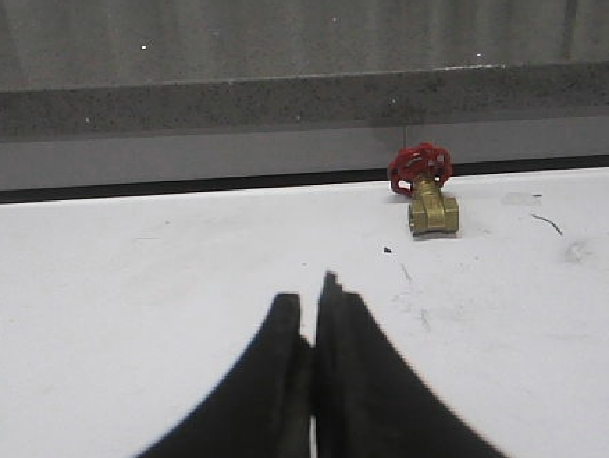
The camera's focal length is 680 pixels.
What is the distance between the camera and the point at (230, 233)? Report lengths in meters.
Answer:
0.515
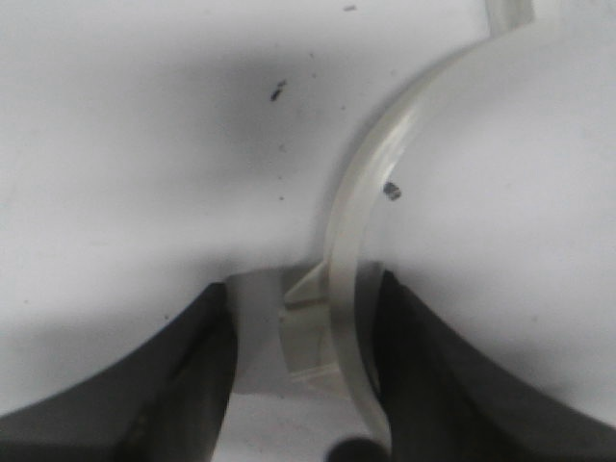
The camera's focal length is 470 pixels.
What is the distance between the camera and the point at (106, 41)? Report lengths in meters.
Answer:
0.113
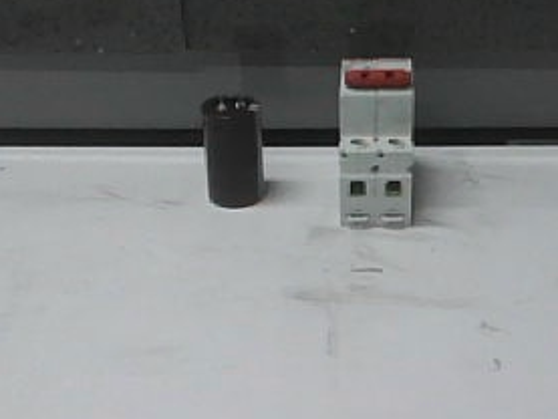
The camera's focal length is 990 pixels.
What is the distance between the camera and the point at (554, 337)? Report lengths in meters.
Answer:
0.406
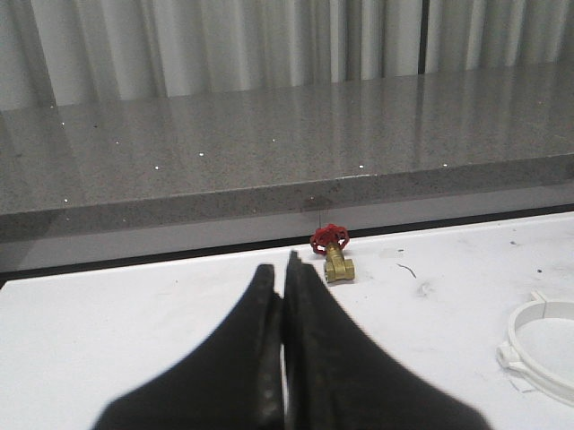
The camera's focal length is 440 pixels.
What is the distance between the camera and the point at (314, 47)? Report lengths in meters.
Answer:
1.189
